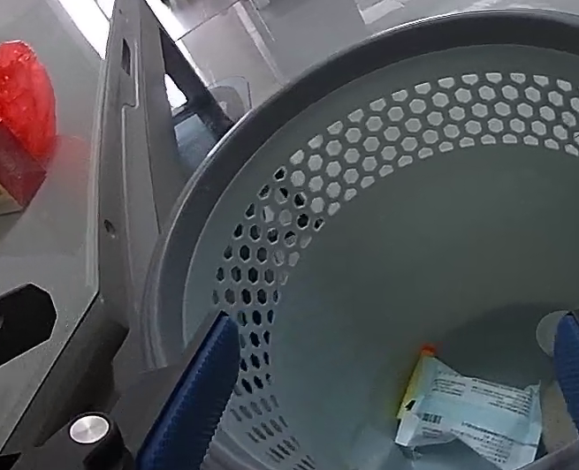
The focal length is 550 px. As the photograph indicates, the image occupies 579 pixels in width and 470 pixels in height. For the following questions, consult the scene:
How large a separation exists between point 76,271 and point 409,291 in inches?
9.33

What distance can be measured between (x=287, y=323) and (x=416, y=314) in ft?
0.409

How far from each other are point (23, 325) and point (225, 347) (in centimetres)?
8.1

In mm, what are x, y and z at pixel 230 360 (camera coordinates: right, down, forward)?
(-14, 28, 118)

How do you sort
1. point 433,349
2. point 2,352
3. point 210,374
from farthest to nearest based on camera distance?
point 433,349 > point 2,352 > point 210,374

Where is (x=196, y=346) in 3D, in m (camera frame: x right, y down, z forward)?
(-0.019, 0.022, 0.107)

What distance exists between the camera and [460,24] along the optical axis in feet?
0.883

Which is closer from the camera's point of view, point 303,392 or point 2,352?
point 2,352

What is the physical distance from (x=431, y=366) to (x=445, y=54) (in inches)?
9.55

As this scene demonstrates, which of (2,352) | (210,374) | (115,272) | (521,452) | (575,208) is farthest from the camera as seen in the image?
(521,452)

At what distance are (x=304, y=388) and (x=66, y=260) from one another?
16.0 centimetres

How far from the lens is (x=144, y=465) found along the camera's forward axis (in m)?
0.076

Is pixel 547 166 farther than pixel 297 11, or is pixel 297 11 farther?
pixel 297 11

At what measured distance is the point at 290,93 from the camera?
30.4 cm

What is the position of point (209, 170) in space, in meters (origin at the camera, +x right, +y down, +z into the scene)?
(-0.044, -0.034, 0.292)

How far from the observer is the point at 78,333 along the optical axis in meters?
0.235

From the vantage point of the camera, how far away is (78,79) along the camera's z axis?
1.544 ft

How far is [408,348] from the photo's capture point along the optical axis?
1.376 ft

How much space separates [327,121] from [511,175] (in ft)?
0.399

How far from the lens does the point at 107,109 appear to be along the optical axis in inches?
15.60

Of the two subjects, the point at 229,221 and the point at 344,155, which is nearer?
the point at 229,221

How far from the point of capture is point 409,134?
330 mm

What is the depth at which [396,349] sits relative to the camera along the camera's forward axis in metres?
0.412
